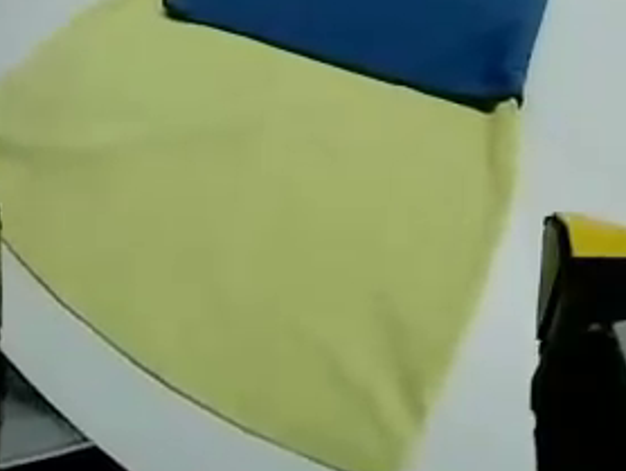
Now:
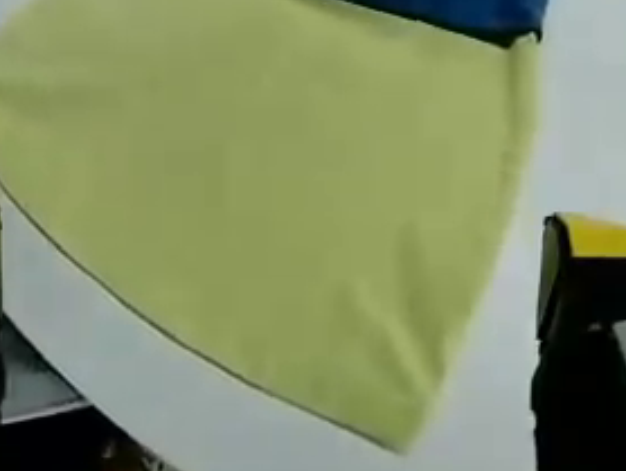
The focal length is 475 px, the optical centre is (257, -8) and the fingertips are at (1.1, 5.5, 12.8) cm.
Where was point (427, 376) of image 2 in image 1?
[408, 419]
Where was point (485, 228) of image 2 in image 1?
[463, 290]
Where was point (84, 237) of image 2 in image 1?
[83, 289]
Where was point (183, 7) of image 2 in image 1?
[175, 66]
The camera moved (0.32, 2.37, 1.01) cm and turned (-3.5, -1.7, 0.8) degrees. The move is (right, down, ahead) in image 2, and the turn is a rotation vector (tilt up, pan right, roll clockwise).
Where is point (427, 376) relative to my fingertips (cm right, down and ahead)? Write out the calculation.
In image 1: (408, 419)
Lens distortion: too large to triangulate
Estimated depth: about 14.2 cm
Right of the camera: about 7.2 cm
Down from the camera: about 16.2 cm
Offset = (right, down, depth) - fingertips = (7.2, 16.2, 14.2) - (1.1, 5.5, 12.8) = (6.1, 10.7, 1.4) cm
Would closing now pinch that exact spot? no
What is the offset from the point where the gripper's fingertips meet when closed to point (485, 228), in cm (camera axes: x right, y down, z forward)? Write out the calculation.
In image 1: (463, 290)
Lens distortion: too large to triangulate
Estimated depth: about 18.7 cm
Right of the camera: about 10.8 cm
Down from the camera: about 11.2 cm
Offset = (right, down, depth) - fingertips = (10.8, 11.2, 18.7) - (1.1, 5.5, 12.8) = (9.7, 5.7, 5.9) cm
Would closing now pinch that exact spot? no
